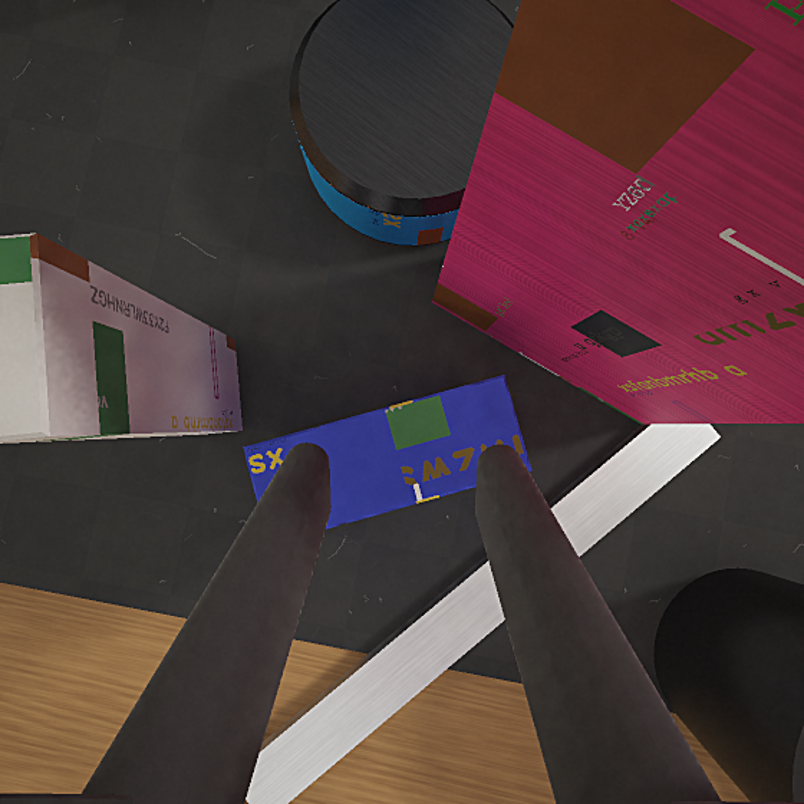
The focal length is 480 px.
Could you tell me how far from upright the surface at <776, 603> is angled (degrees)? 3 degrees
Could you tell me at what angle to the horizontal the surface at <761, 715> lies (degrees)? 89 degrees
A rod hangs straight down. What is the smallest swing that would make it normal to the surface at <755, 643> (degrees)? 88 degrees
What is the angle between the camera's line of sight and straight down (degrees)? 3 degrees
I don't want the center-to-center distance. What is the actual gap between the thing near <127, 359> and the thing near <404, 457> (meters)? 0.014 m
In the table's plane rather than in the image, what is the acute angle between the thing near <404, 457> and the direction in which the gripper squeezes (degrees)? 16 degrees
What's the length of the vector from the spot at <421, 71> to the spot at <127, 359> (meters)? 0.132 m
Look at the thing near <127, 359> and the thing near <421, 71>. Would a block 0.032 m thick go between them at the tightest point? yes
